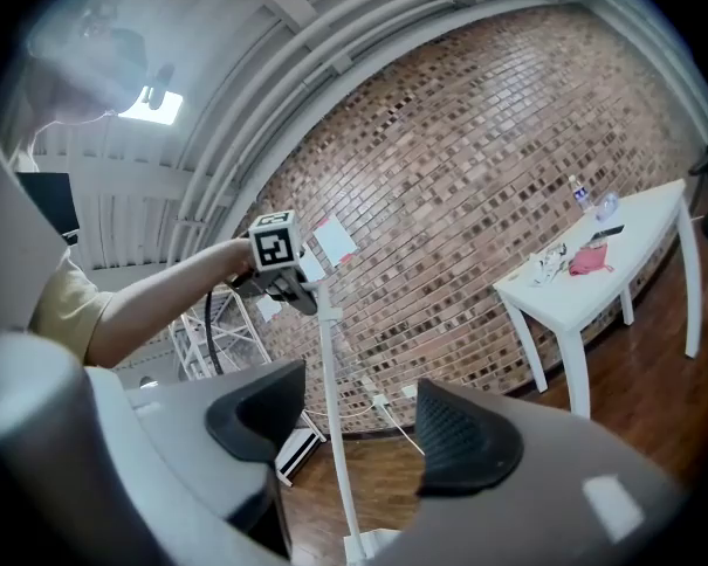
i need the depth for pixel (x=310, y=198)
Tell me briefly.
The camera's distance to pixel (x=310, y=198) comes out to 1.17 m.

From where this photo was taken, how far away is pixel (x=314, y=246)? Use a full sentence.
In this image, the depth of pixel (x=314, y=246) is roughly 1.21 m.

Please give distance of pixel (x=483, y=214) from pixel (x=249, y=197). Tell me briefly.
The distance from pixel (x=483, y=214) to pixel (x=249, y=197) is 1.88 m.

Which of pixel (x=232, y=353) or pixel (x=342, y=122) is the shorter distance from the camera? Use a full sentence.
Between pixel (x=232, y=353) and pixel (x=342, y=122), the one closer to the camera is pixel (x=342, y=122).

